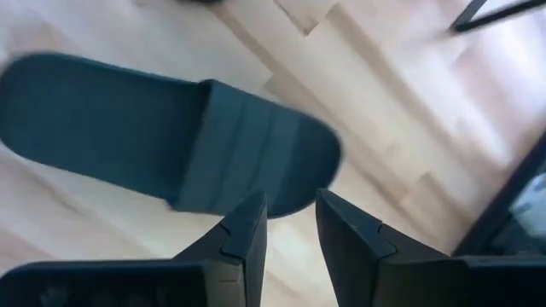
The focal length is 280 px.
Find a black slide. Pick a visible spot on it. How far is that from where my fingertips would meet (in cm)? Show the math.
Where the fingertips would meet: at (298, 201), depth: about 10.9 cm
Black slide: at (190, 141), depth: about 22.2 cm
Ahead = object depth - fingertip depth = 22.2 - 10.9 = 11.3 cm
Right of the fingertips: about -7.5 cm
Down from the fingertips: about -2.8 cm
Total distance = sqrt(ahead^2 + right^2 + down^2) = sqrt(11.3^2 + (-7.5)^2 + (-2.8)^2) = 13.8 cm
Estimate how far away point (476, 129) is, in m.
0.30
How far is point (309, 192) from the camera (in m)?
0.26
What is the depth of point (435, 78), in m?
0.28
